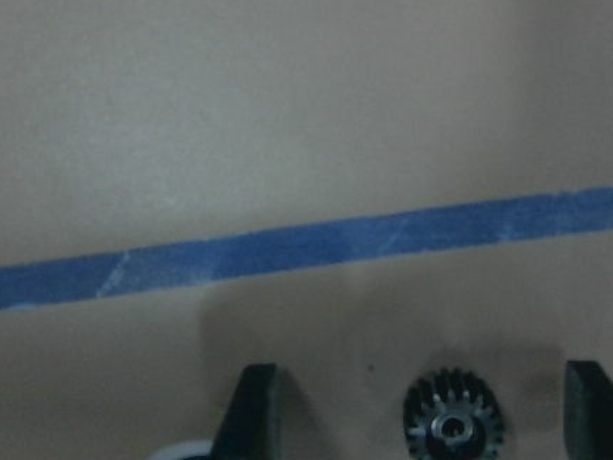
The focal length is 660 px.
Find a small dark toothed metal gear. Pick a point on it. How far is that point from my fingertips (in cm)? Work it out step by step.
Where the fingertips would meet: pixel (419, 392), depth ≈ 16.0 cm
Small dark toothed metal gear: pixel (451, 412), depth ≈ 14.9 cm
Forward = object depth − fingertip depth = 14.9 − 16.0 = -1.1 cm
Right of the fingertips ≈ 0.6 cm
Down from the fingertips ≈ 0.0 cm
Total distance = √(forward² + right² + down²) = √((-1.1)² + 0.6² + 0.0²) = 1.3 cm
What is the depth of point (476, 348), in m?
0.151
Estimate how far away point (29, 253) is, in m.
0.145
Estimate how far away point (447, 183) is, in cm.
14.5
